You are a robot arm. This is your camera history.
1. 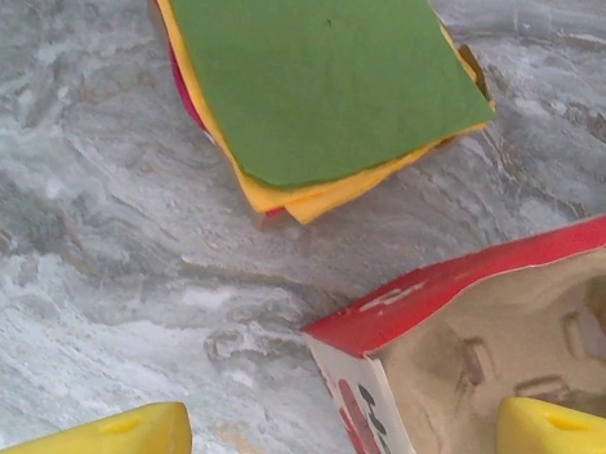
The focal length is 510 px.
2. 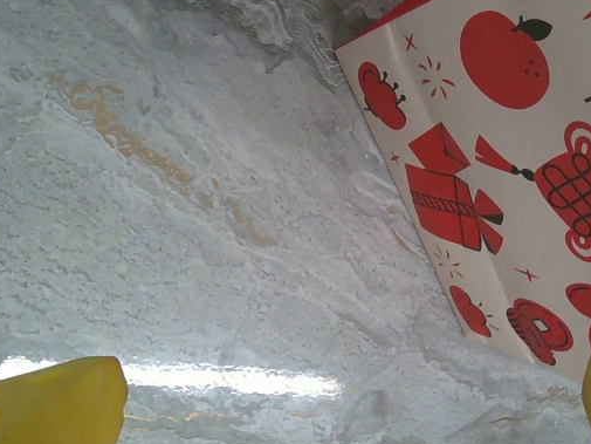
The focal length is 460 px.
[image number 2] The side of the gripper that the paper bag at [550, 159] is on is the right.
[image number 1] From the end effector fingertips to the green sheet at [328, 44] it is 337 millimetres.
